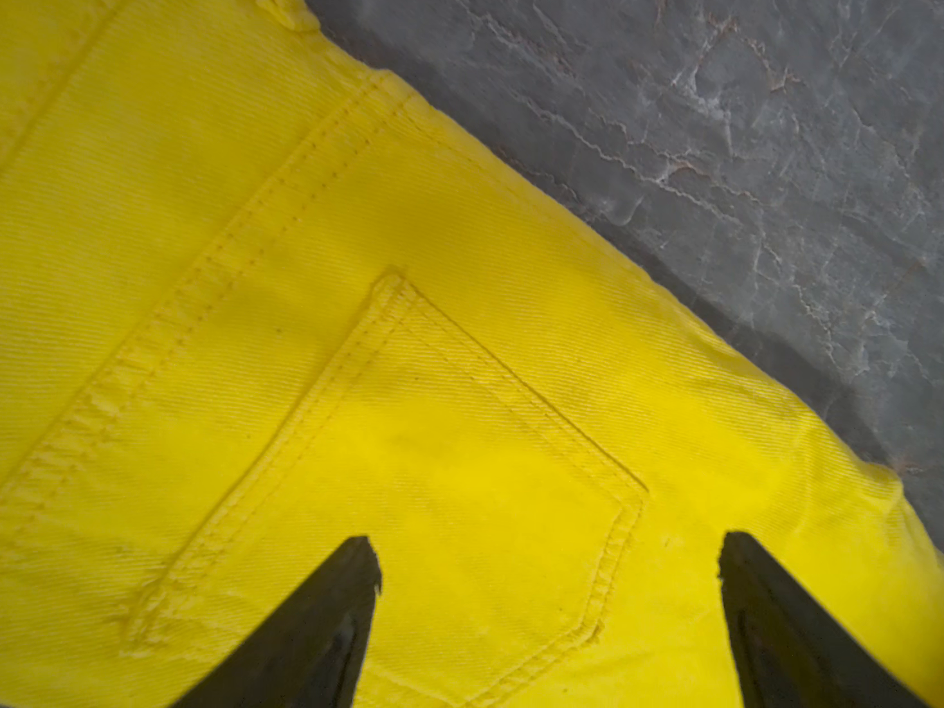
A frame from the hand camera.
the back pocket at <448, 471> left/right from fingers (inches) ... 1.1 to the left
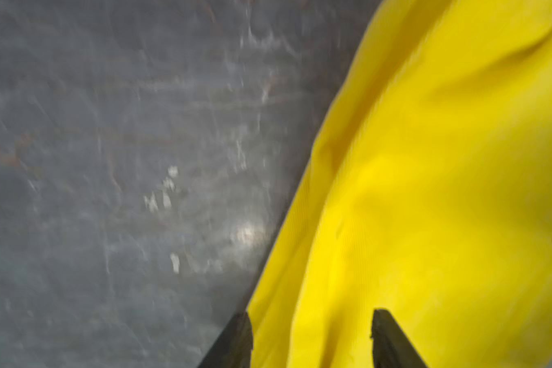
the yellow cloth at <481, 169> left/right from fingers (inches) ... 4.4 to the right
